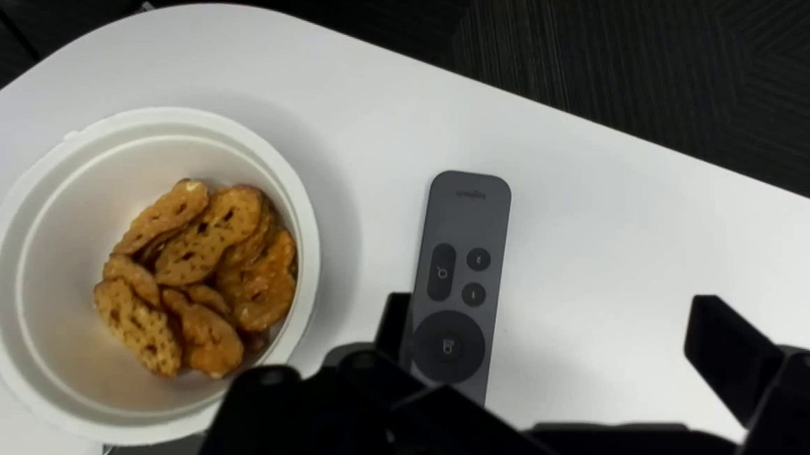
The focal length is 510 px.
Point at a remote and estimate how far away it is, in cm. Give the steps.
Pixel: (464, 224)
Edge pixels: (415, 280), (498, 292)
Span in the image = sqrt((498 - 415)^2 + (292 - 280)^2) = 84 px
Actual span ≈ 4.6 cm
Depth = focal length * actual span / span in the image = 510 * 4.6 / 84 = 27.9 cm
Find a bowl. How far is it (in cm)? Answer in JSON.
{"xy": [77, 209], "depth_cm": 25.7}
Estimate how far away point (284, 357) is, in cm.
22.2
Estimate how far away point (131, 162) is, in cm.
26.2
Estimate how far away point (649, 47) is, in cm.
114.2
